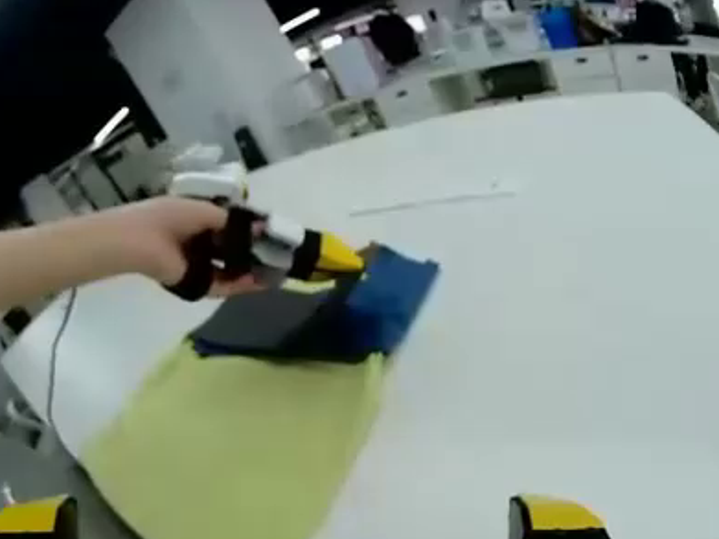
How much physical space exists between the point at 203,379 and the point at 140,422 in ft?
0.334

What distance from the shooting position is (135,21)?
8.476 ft

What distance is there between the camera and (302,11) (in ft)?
17.277

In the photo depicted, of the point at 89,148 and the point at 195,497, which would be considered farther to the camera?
the point at 89,148

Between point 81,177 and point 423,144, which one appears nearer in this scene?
point 423,144

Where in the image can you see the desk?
[629, 350]

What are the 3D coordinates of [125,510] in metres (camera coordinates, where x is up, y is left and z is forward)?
(-0.237, 0.228, 0.282)

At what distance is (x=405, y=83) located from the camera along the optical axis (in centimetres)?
231.1

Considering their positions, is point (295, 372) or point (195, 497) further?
point (295, 372)

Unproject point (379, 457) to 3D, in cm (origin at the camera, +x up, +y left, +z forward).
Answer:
(-13.7, -1.9, 26.5)

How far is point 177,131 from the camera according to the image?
3.177m

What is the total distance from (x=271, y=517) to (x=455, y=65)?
99.40 inches

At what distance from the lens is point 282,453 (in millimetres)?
295

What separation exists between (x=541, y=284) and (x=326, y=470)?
0.863ft

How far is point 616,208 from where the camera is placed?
0.410 metres

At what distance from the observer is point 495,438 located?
24.3cm

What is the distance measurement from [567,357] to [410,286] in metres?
0.193

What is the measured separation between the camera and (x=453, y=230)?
50.9 centimetres

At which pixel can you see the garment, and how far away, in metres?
(243, 442), 0.321 metres
